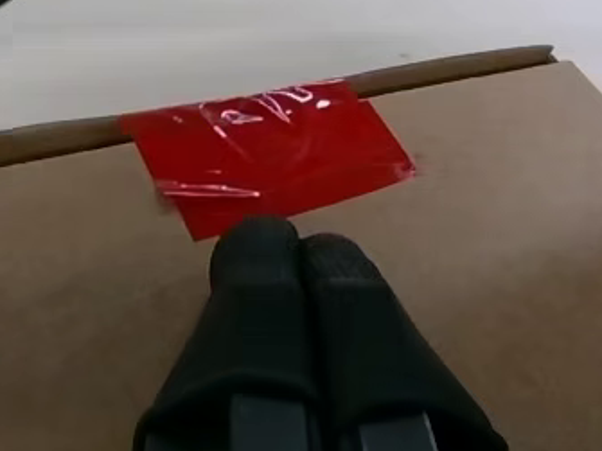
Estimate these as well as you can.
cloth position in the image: no cloth in view
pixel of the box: <63, 383>
